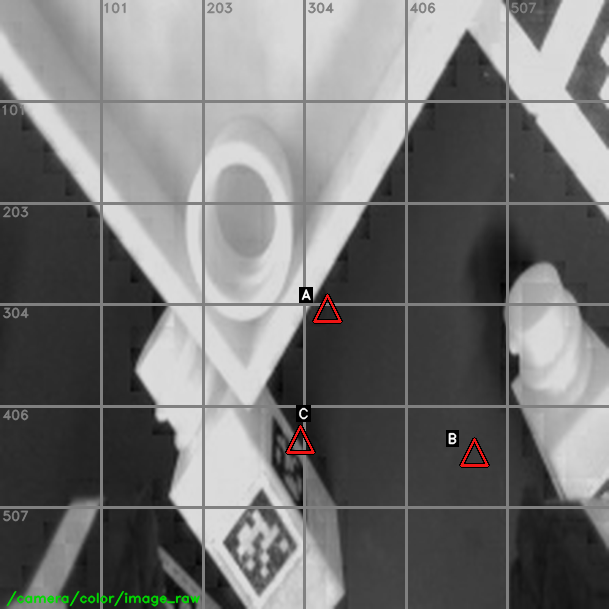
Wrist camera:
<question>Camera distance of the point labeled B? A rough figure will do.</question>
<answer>about 190 mm</answer>
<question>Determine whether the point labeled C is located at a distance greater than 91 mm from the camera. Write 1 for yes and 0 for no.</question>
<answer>1</answer>
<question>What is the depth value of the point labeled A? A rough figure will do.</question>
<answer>about 174 mm</answer>
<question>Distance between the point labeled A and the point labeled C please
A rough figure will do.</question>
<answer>about 36 mm</answer>
